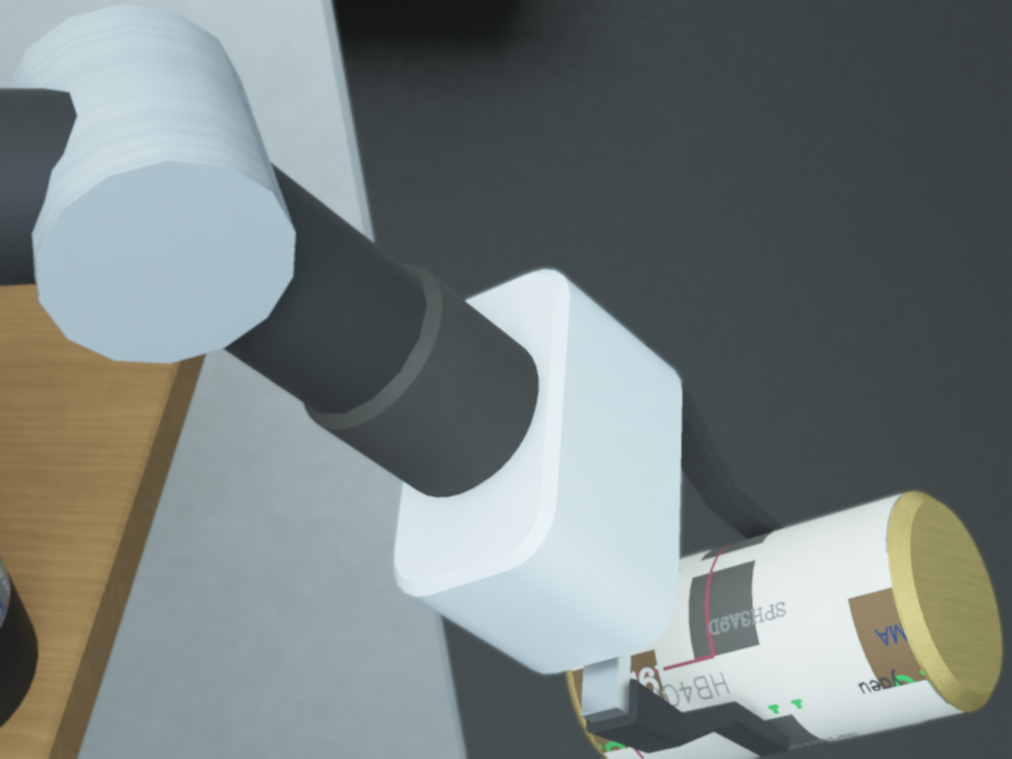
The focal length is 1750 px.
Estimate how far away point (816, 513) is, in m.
1.888
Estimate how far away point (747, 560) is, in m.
0.528
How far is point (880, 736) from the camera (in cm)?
169.2
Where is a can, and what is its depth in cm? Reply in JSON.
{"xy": [827, 630], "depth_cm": 50.0}
